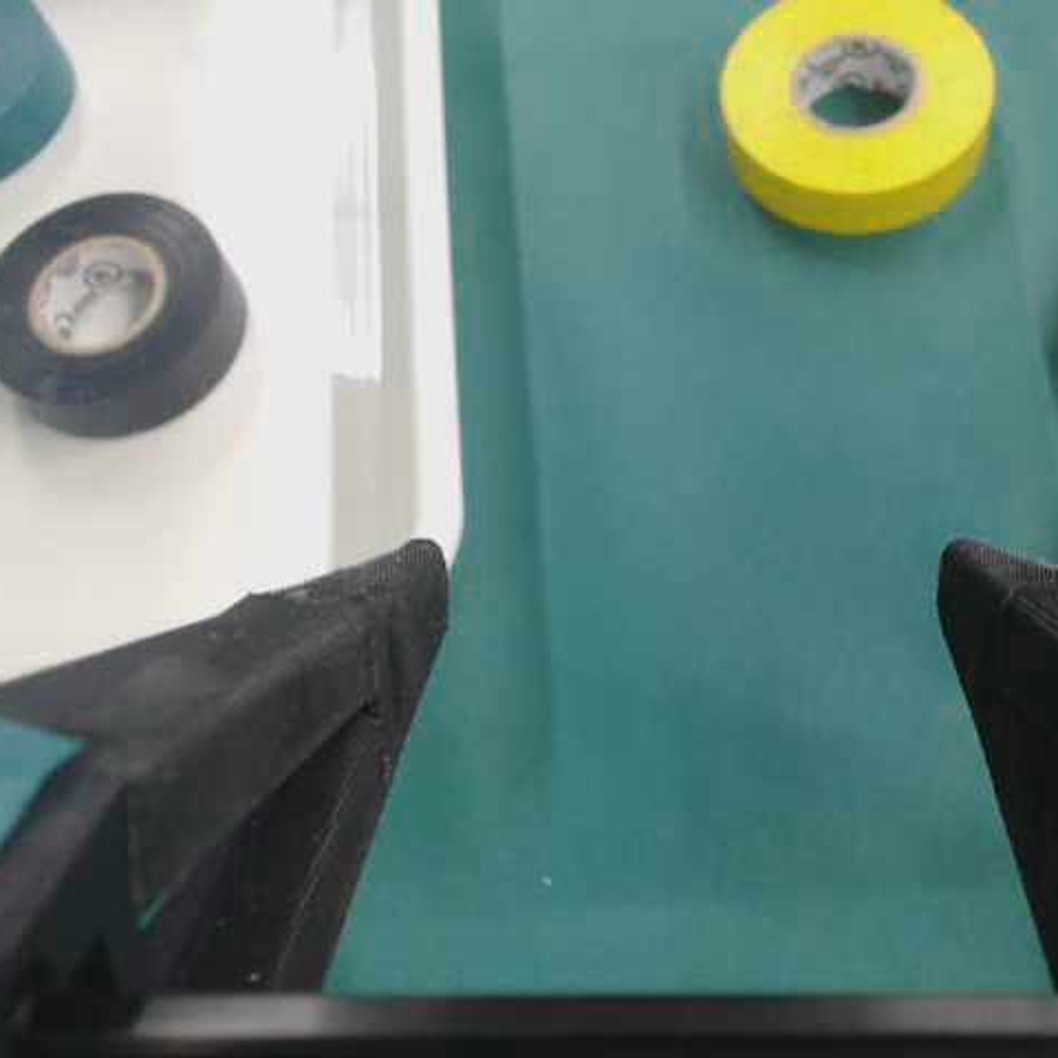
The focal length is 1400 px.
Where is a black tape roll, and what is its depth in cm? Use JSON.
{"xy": [135, 252], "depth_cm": 37.8}
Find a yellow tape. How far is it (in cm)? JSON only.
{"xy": [832, 177], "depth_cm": 37.3}
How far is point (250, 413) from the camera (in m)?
0.377
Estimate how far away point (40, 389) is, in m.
0.360
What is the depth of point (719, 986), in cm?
30.6
